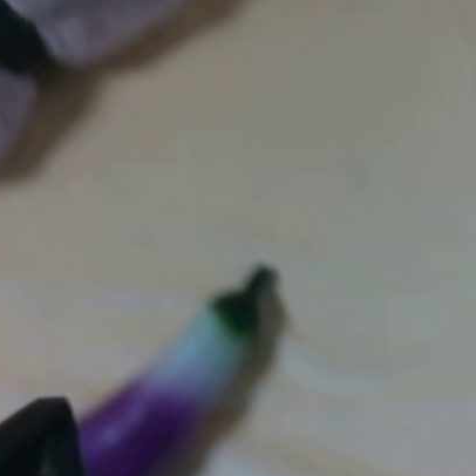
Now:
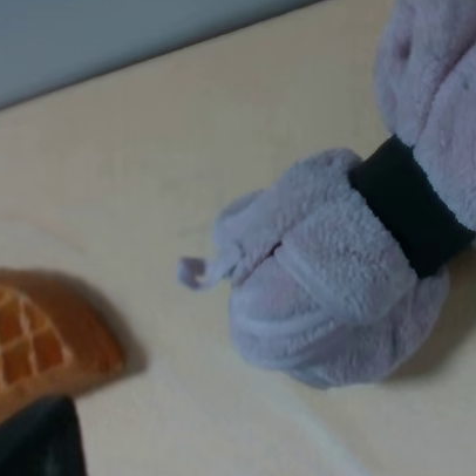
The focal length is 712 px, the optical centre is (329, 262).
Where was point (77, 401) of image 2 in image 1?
out of view
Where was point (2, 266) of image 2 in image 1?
out of view
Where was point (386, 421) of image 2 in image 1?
[6, 218]
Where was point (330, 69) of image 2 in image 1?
out of view
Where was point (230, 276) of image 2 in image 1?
out of view
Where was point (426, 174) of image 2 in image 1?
out of view
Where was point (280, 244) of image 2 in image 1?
out of view
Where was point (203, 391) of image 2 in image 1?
out of view
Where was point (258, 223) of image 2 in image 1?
out of view
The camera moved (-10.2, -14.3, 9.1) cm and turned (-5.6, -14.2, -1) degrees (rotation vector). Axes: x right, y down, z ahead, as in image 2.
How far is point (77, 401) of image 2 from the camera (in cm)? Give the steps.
In image 1: out of view, so can't triangulate
Depth by eye ≈ 40.2 cm
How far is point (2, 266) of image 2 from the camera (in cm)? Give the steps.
In image 1: out of view, so can't triangulate
Depth by eye ≈ 43.0 cm
